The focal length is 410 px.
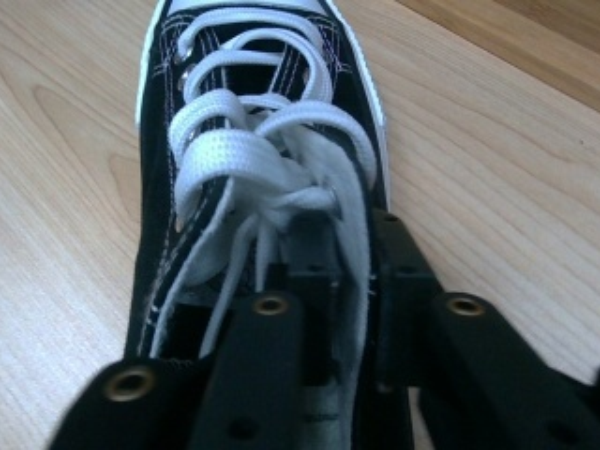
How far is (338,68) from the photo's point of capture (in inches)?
5.48

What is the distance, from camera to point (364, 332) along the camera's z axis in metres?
0.081

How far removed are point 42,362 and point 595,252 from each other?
20.3cm

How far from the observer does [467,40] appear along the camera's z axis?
199mm

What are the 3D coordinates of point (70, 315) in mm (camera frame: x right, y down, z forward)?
(-82, 32, 144)

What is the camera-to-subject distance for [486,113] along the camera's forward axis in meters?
0.180

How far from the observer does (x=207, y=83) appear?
11.5 cm

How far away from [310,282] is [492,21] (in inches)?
7.20

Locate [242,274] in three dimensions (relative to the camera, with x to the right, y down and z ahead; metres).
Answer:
(-0.013, 0.012, 0.096)

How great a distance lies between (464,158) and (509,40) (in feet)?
0.220

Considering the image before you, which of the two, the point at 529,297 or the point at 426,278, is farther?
the point at 529,297

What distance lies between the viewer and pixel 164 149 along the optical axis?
0.107 m

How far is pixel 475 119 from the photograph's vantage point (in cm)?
17.9

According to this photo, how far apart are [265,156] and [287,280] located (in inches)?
1.09

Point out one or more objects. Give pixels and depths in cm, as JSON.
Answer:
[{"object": "sneaker", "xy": [252, 141], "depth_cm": 8.7}]

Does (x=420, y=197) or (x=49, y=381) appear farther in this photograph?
(x=420, y=197)

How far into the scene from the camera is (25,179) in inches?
6.66

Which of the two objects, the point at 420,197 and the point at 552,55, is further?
the point at 552,55
